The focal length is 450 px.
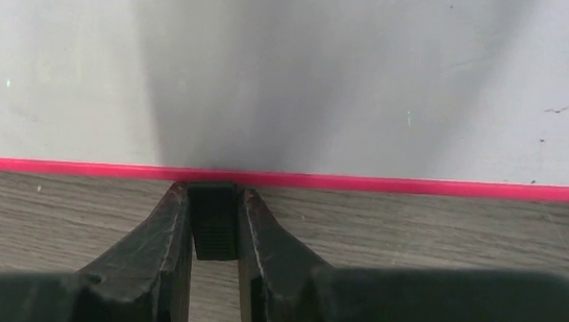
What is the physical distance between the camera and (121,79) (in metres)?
0.133

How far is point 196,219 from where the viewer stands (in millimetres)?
143

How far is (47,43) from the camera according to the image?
12.7 centimetres

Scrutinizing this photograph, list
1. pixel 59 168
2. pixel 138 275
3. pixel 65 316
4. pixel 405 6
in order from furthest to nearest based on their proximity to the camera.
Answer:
pixel 59 168 > pixel 405 6 > pixel 138 275 > pixel 65 316

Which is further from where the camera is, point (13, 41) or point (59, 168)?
point (59, 168)

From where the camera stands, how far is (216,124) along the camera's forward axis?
142 millimetres

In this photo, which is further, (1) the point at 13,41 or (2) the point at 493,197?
(2) the point at 493,197

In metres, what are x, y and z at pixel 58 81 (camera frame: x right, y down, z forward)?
(-0.071, -0.025, 0.133)

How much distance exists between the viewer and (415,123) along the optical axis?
0.471 ft

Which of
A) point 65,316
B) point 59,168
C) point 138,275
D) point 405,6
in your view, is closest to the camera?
point 65,316

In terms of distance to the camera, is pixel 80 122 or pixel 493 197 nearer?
pixel 80 122

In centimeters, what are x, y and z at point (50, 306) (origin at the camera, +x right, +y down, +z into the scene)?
(-2.1, 1.3, 3.8)

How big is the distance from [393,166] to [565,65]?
54 mm

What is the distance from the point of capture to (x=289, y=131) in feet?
0.472

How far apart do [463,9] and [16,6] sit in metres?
0.127

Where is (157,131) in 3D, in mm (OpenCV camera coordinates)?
(-42, -10, 144)

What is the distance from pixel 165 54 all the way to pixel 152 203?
0.057 metres

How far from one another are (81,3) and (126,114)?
0.118 ft

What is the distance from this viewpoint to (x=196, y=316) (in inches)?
6.44

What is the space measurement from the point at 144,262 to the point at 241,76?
0.069 m

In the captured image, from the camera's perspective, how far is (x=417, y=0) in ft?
0.411

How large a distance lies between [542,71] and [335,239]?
0.080 metres

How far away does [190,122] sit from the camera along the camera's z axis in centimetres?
14.2
